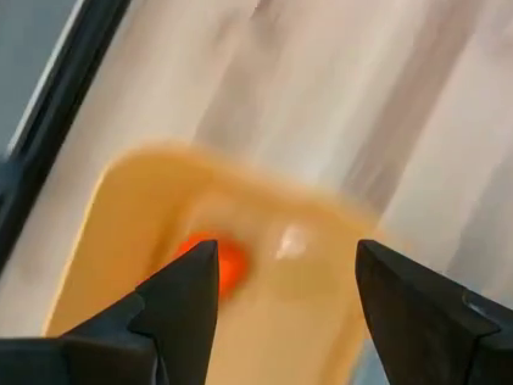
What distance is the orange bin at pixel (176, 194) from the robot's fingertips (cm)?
~13.6 centimeters.
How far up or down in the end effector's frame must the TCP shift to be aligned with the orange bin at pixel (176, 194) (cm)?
Down by 2.5 centimeters.
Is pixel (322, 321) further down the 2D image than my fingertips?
Yes.
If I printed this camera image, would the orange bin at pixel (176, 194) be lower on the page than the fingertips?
No.
